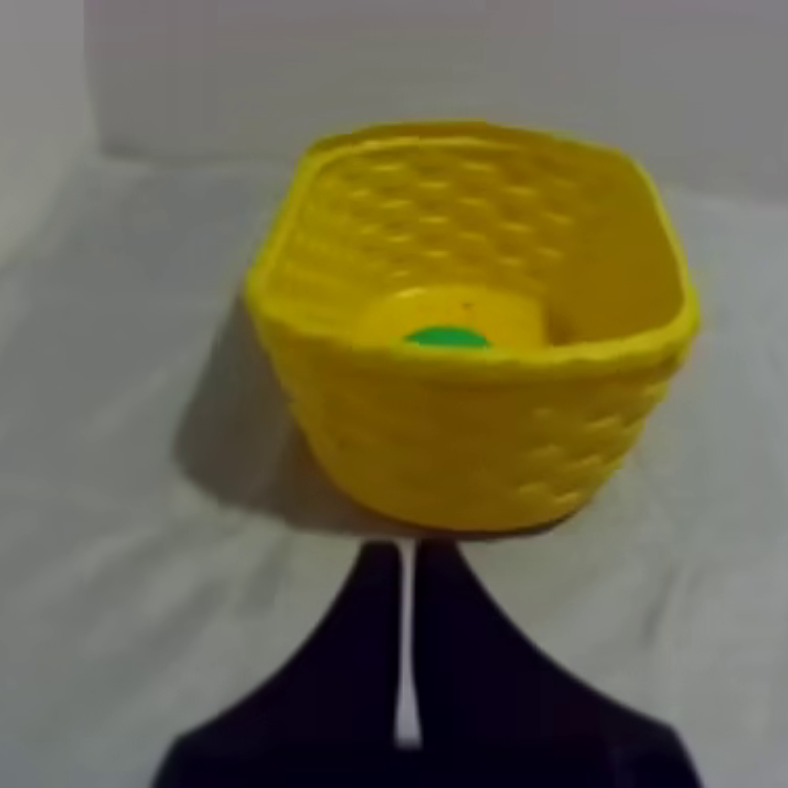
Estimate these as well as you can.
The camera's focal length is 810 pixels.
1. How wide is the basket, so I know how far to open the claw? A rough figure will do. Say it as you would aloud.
eighteen centimetres
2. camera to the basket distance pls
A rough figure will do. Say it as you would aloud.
twenty-nine centimetres
